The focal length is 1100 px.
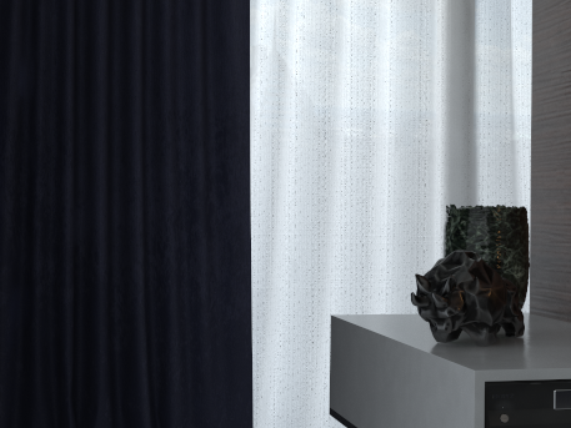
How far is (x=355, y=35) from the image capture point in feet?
9.82

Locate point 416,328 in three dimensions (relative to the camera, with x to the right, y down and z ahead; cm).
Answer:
(24, 21, 199)

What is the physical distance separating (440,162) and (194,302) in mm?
794

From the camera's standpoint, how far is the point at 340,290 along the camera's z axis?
9.81 ft

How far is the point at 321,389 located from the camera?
2.97m

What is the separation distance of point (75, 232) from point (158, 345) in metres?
0.35

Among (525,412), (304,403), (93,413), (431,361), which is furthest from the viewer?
(304,403)

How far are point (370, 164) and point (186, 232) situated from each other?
1.75ft

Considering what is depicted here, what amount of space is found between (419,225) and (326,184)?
11.0 inches

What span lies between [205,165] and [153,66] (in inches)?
11.1

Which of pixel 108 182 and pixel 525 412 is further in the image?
pixel 108 182

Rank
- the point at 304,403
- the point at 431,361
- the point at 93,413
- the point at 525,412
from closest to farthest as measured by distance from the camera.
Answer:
1. the point at 525,412
2. the point at 431,361
3. the point at 93,413
4. the point at 304,403

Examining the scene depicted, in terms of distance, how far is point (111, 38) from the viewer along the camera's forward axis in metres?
2.80

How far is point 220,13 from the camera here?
282cm

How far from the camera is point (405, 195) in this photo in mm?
3003

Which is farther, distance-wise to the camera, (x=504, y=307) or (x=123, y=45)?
(x=123, y=45)

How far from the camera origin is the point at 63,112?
270cm

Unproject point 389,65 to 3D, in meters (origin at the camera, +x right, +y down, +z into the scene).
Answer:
(0.29, -0.41, 3.03)

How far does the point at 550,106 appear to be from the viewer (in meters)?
2.22

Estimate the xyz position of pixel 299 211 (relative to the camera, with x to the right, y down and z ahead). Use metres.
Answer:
(0.04, -0.01, 2.97)

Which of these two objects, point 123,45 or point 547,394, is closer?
point 547,394

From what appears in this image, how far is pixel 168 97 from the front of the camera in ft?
9.08

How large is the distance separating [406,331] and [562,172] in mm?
493
